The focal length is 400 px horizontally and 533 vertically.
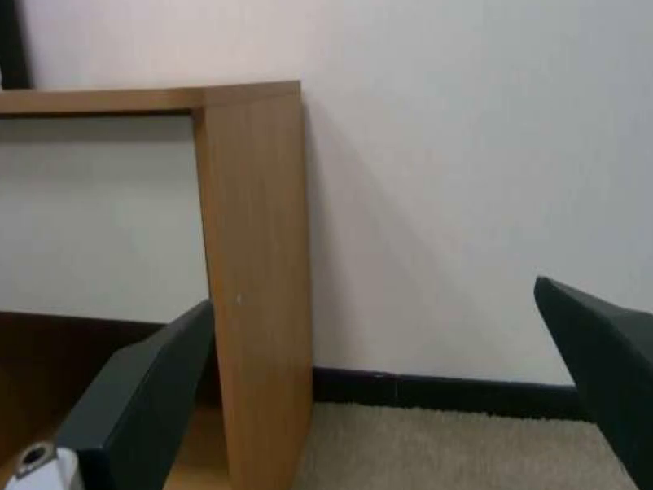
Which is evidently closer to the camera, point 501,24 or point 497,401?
point 501,24

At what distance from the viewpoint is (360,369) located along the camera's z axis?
2.393ft

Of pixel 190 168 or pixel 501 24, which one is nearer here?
pixel 190 168

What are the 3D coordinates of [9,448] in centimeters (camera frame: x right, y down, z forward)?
(-44.3, 21.5, 56.0)

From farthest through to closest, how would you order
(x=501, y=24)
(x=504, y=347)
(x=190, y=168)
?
(x=504, y=347) > (x=501, y=24) > (x=190, y=168)

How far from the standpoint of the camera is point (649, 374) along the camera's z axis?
2.91 inches

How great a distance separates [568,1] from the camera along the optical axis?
53.7 centimetres

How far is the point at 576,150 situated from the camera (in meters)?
0.58

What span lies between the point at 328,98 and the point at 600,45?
39.5cm

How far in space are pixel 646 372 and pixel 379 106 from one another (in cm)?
57.1

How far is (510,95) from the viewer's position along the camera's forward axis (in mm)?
577

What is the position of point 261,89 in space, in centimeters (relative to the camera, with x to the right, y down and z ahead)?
(-7.3, -13.1, 45.2)

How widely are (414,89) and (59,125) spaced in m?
0.45

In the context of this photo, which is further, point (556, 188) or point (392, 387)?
point (392, 387)

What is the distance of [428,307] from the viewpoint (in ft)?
2.22

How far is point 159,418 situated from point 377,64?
22.67 inches

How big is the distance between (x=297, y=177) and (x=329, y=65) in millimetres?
140

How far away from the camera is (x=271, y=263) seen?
499 mm

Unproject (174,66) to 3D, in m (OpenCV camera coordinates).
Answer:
(-0.248, -0.219, 0.662)

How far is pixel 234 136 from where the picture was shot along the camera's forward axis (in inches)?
15.14

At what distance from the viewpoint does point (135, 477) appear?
81mm

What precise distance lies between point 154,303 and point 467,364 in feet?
1.74

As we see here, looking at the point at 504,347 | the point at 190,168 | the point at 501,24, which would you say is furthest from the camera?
the point at 504,347
